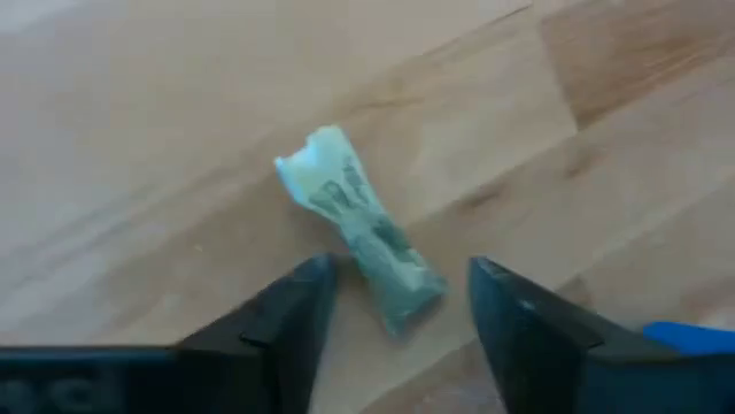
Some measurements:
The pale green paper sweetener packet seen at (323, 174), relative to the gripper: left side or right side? Left
